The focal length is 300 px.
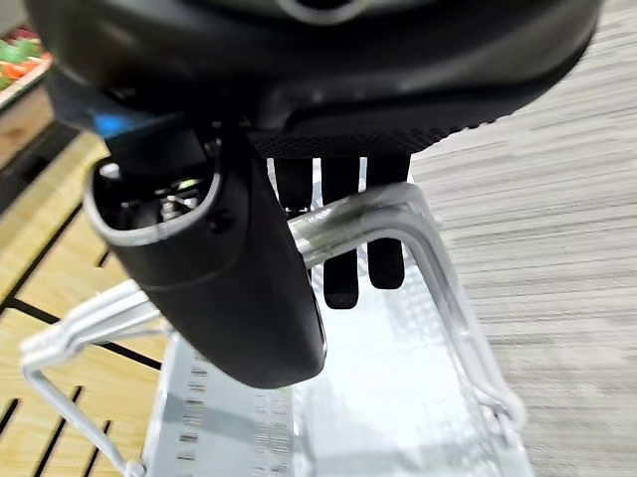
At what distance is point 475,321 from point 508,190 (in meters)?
0.830

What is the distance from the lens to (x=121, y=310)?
137 millimetres

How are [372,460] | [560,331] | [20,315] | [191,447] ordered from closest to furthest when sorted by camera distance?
[191,447], [372,460], [20,315], [560,331]

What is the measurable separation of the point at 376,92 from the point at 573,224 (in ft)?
2.716

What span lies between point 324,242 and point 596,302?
70.5 centimetres

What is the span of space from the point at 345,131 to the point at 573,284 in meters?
0.733

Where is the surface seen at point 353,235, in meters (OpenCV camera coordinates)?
(0.011, -0.004, 0.090)

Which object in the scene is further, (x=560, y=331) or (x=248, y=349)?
(x=560, y=331)

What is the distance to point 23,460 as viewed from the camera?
1.393 ft

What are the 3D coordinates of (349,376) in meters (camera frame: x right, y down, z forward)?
(0.038, 0.152, 0.355)

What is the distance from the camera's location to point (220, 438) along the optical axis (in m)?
0.266

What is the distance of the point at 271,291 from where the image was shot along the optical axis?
67 millimetres

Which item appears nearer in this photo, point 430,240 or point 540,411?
point 430,240

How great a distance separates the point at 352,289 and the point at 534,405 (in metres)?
0.578

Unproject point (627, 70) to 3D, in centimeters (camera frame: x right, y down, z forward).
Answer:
(90.3, -51.7, 85.1)

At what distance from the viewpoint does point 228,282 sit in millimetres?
61

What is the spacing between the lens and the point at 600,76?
88.1 cm

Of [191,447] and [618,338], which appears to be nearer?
[191,447]

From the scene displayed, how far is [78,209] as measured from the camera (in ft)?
1.819

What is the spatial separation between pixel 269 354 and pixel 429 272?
0.056 m

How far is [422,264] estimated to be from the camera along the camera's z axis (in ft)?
0.319

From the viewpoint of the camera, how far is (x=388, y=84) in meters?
0.049

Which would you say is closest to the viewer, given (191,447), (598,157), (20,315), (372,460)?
(191,447)
